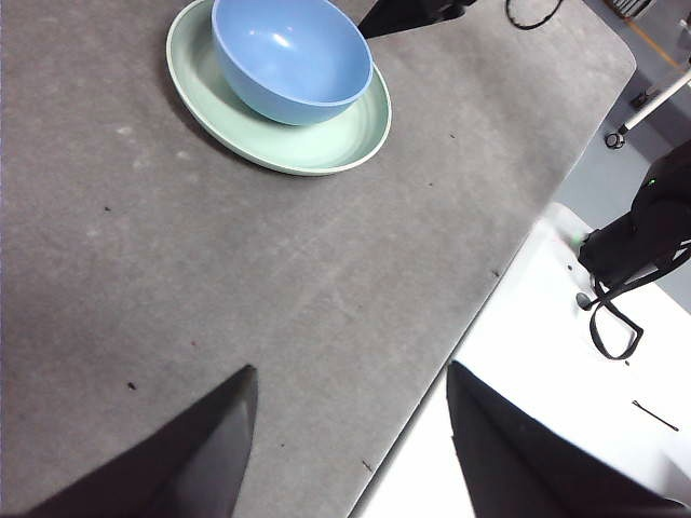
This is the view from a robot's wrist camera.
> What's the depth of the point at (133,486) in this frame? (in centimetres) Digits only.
7.3
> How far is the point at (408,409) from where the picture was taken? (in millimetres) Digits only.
362
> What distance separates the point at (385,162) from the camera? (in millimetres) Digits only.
471
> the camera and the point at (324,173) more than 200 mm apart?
yes
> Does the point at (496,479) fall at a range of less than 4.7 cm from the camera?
no
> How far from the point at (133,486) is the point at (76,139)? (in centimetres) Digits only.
33.9
